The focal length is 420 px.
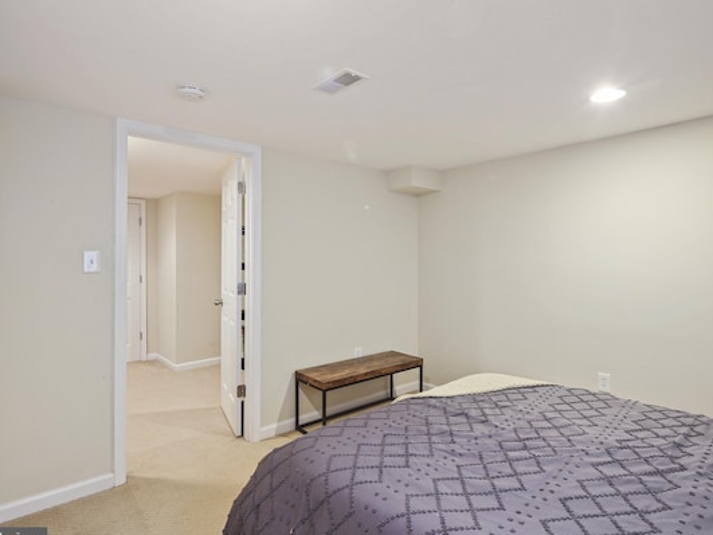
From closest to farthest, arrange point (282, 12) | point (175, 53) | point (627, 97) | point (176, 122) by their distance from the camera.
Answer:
point (282, 12) < point (175, 53) < point (627, 97) < point (176, 122)

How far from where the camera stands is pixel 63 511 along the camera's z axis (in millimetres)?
2327

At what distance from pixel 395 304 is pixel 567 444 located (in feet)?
8.27

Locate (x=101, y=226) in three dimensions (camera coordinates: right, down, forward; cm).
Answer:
(-146, -24, 253)

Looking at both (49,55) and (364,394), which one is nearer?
(49,55)

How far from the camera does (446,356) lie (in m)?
3.92

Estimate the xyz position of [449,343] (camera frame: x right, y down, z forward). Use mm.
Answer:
(877, 714, 3897)

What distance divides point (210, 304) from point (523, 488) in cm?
486

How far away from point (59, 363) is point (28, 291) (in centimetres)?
42

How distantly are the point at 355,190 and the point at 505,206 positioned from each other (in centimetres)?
129

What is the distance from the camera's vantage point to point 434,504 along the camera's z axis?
1191 mm

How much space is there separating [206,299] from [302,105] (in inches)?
149

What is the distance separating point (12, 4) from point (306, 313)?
95.5 inches

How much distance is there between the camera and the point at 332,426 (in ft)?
5.97

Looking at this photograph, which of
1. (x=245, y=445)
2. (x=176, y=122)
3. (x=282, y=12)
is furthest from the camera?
(x=245, y=445)

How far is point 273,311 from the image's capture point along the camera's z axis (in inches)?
127

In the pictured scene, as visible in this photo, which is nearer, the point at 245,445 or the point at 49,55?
the point at 49,55

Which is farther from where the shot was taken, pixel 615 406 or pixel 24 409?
pixel 24 409

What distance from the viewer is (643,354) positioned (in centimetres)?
265

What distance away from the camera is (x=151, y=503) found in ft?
7.84

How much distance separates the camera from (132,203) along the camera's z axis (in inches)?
220

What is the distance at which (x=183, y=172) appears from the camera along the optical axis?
168 inches

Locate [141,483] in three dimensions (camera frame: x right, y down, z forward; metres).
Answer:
(-1.28, 1.29, 2.60)
